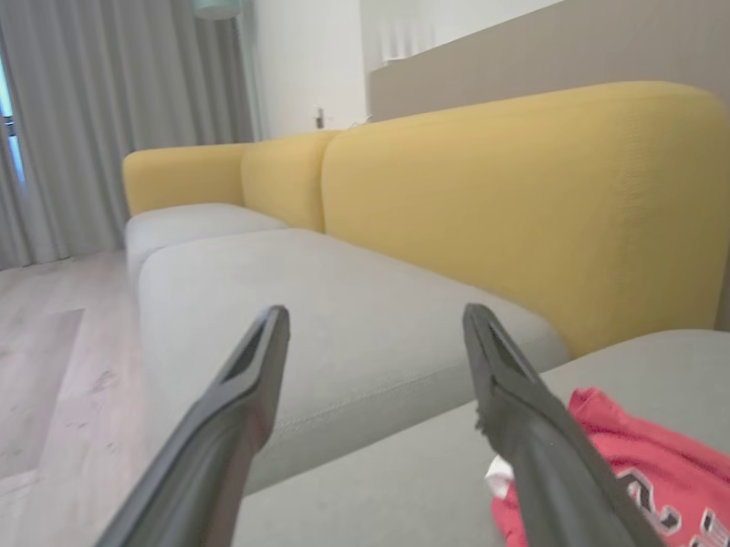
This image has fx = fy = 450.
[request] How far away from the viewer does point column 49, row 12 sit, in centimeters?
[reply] Estimated at 271.8 cm.
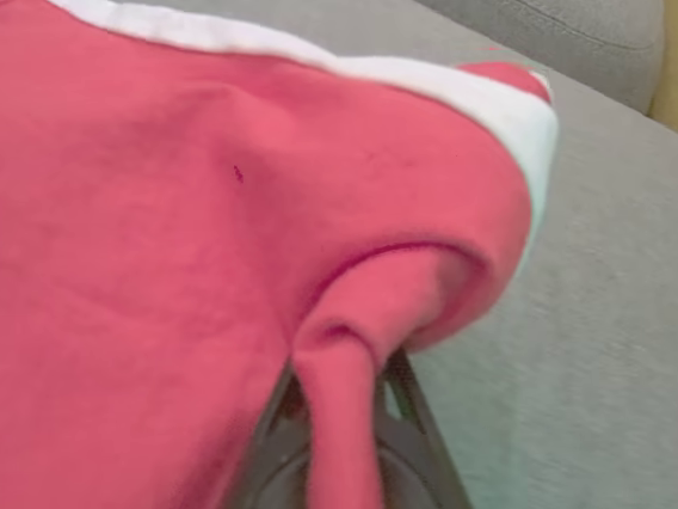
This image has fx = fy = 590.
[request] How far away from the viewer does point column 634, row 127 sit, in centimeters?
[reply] Estimated at 32.7 cm.
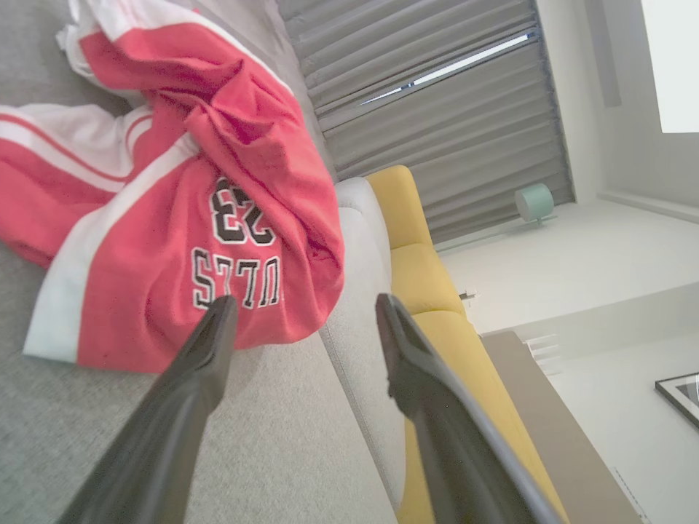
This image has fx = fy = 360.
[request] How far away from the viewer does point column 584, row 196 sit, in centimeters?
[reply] Estimated at 349.1 cm.
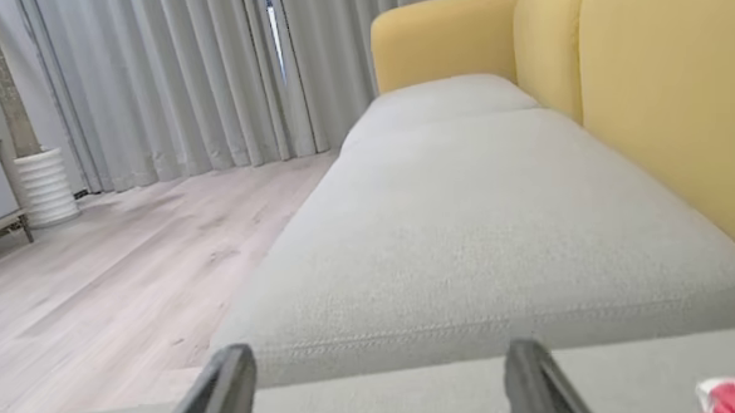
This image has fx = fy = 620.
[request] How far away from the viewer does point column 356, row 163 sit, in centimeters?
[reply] Estimated at 120.4 cm.
